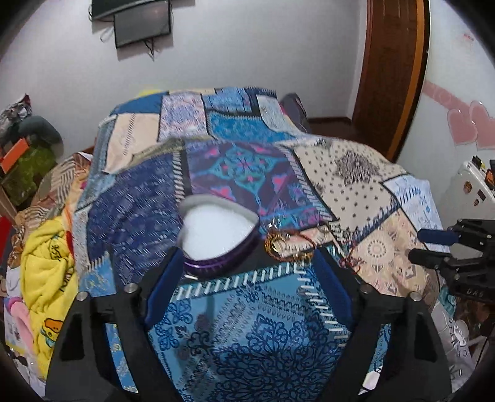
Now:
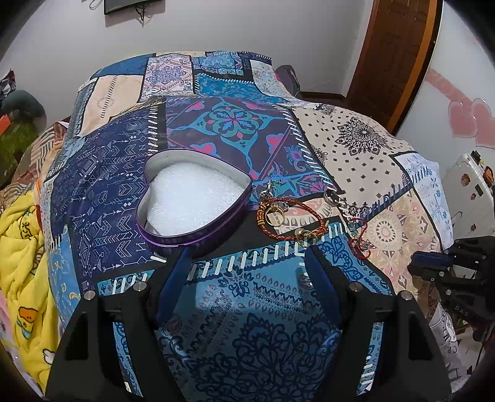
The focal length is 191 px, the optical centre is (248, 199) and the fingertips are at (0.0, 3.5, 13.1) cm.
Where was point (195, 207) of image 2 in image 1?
[219, 239]
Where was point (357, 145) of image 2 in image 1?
[351, 176]
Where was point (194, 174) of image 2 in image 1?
[216, 213]
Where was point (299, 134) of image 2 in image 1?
[300, 172]
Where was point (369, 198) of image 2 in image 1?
[360, 223]
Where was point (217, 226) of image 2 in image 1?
[235, 252]
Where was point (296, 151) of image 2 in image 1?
[297, 188]
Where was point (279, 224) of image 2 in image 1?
[282, 250]
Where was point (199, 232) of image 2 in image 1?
[222, 257]
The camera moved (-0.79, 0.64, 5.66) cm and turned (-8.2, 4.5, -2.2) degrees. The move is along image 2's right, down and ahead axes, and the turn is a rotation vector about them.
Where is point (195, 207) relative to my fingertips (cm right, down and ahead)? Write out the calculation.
Match in image 1: (219, 239)
Lens distortion: small
With the camera's turn undone = (219, 239) rotated by (8.2, -4.5, 2.2) degrees = (203, 210)
Parallax in x = 203 - 195 = 8 px, too small to triangulate
Estimated depth ~ 14.7 cm
Right of the camera = (x - centre x) * depth / focal length = (195 - 248) * 14.7 / 191 = -4.1 cm
Down from the camera = (y - centre y) * depth / focal length = (207 - 199) * 14.7 / 191 = 0.6 cm
Offset = (right, down, depth) - fingertips = (-4.1, 0.6, 14.7) - (0.0, 3.5, 13.1) = (-4.1, -2.9, 1.6) cm
Between the fingers? no
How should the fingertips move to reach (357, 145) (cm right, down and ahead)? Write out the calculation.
Match in image 1: (351, 176)
Lens distortion: too large to triangulate
Estimated depth ~ 25.9 cm
Right of the camera ~ 17.3 cm
Down from the camera ~ -8.6 cm
Offset = (right, down, depth) - fingertips = (17.3, -8.6, 25.9) - (0.0, 3.5, 13.1) = (17.3, -12.1, 12.8) cm
Between the fingers? no
